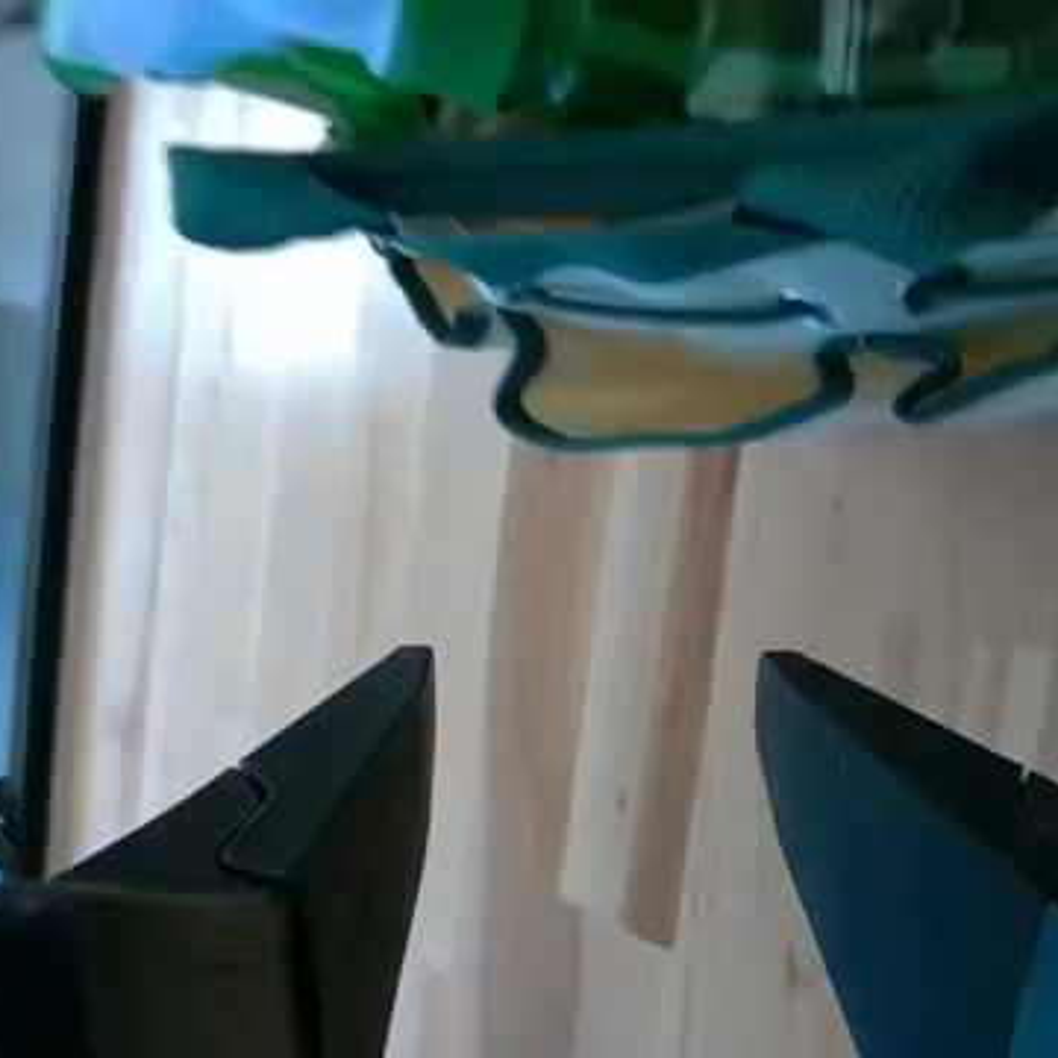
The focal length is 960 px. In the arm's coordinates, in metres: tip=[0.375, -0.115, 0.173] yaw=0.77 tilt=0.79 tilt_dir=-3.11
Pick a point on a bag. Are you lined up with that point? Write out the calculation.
Bag: at (747, 280)
Where the gripper would land if it went straight down: (945, 691)
Gap right in the image ≈ 0.005 m, after correcting for the viewing angle (in raw pixels, the point is left of the landing spot)
Gap up in the image ≈ 0.064 m
Image right, in the arm's axes = (cos(yaw), sin(yaw)) = (cos(0.77), sin(0.77)) = (0.718, 0.696)
Image up, in the arm's axes = (-sin(yaw), cos(yaw)) = (-0.696, 0.718)
Move = gap right × image right + gap up × image up = 0.005 × (0.718, 0.696) + 0.064 × (-0.696, 0.718) = (-0.041, 0.049) m
Target = tip + move = (0.375, -0.115) + (-0.041, 0.049) = (0.334, -0.066) m
Distance to move = √((-0.041)² + 0.049²) = 0.064 m
Lined up (within 0.02 m)? 0.064 ≥ 0.02, so no
